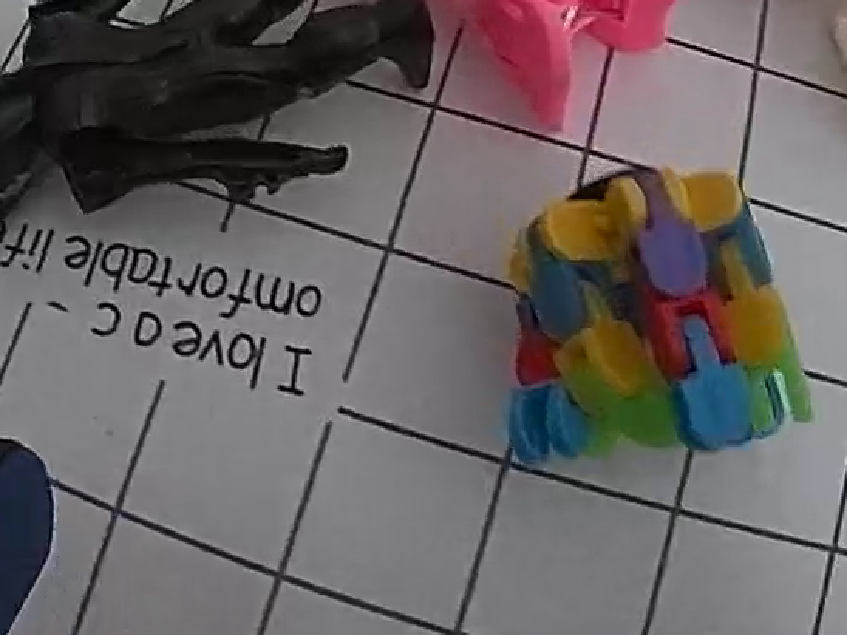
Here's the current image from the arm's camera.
After a left-right mirror of this image, would the multicoloured block toy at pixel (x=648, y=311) sit in the left or right half?
Answer: left
Facing the lens head-on, would the multicoloured block toy be off to your left or right?
Answer: left
